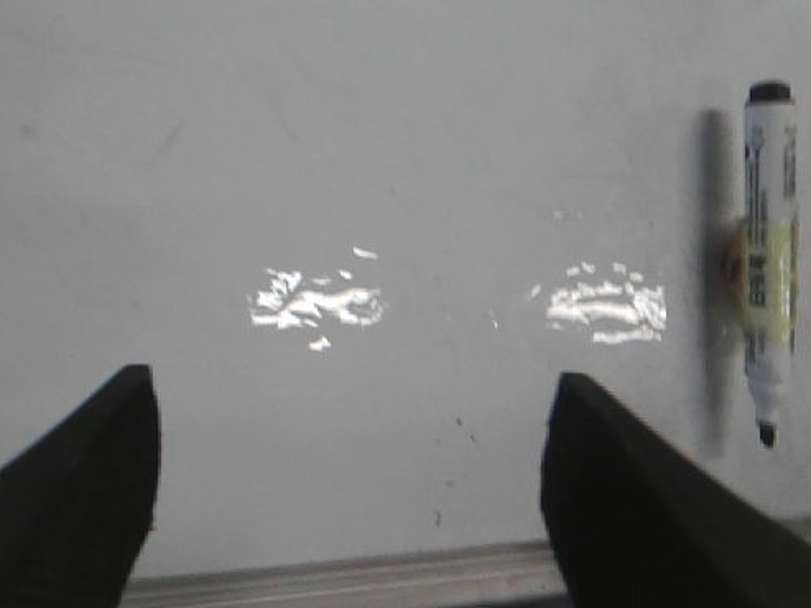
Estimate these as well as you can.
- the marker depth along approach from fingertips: 15.2 cm
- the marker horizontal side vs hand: right
